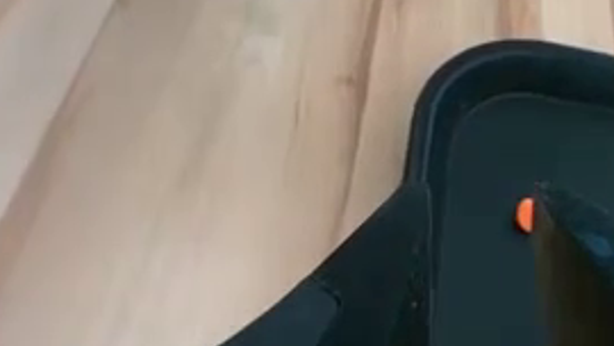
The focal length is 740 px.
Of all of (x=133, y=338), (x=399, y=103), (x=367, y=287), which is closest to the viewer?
(x=367, y=287)

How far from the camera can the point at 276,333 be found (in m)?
0.066

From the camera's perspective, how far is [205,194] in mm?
338

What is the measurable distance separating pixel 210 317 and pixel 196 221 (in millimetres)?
42

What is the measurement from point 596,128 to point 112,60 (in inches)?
9.73

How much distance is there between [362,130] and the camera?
0.359m

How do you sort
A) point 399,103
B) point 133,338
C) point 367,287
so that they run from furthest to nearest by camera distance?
point 399,103 > point 133,338 > point 367,287

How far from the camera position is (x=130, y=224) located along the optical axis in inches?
12.96

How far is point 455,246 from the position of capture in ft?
1.075

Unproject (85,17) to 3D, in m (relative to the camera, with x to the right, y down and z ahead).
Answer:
(-0.111, -0.080, 0.388)

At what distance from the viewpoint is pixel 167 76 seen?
0.371 meters

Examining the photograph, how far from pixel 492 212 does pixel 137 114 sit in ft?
0.563

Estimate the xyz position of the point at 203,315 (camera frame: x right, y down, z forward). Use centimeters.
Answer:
(-3.9, 5.6, 31.2)

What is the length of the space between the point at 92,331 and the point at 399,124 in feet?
0.531

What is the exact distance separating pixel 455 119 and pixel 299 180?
0.275 ft

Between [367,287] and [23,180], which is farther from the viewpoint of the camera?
[23,180]

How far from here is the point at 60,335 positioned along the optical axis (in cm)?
30.6

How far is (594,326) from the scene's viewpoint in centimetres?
8.4

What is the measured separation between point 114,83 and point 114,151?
0.039 m

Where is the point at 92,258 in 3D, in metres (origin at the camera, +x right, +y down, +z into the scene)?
(-0.085, 0.033, 0.321)

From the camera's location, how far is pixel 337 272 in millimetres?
78

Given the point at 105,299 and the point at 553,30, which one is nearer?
the point at 105,299

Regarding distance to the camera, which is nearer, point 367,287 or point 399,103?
point 367,287
